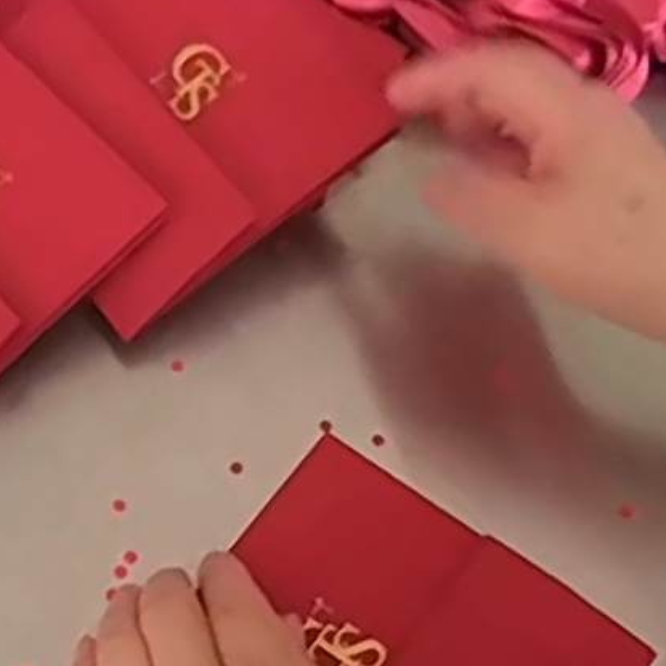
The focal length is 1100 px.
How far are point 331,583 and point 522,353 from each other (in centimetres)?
17.5

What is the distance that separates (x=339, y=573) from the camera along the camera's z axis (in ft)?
1.314

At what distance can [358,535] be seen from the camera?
1.346 ft

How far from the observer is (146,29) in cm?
46.2

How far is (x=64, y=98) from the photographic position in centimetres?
44.5

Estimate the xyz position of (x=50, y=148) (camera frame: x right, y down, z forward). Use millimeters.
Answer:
(-113, -74, 438)

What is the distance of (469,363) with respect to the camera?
541 millimetres

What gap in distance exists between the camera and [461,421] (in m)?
0.541

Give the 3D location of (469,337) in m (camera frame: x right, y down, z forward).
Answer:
(0.062, 0.004, 0.540)

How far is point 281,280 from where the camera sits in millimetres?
482

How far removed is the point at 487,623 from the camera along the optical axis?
399 mm

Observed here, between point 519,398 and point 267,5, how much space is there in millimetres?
209

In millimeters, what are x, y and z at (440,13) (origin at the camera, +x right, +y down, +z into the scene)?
(44, -139, 515)

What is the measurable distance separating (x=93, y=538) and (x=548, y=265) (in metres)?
0.186

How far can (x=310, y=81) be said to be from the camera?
47.3cm
